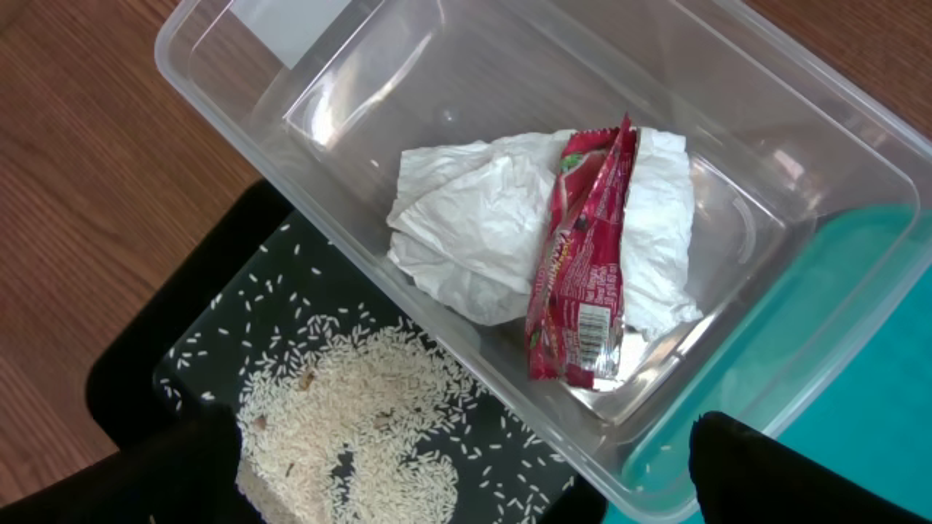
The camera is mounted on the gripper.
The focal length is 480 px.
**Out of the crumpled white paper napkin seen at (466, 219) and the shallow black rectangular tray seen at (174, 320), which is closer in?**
the crumpled white paper napkin

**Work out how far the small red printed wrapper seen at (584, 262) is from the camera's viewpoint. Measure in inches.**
9.4 in

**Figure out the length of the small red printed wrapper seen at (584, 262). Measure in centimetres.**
13.0 cm

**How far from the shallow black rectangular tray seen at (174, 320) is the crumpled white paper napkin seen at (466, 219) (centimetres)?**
20.7 cm

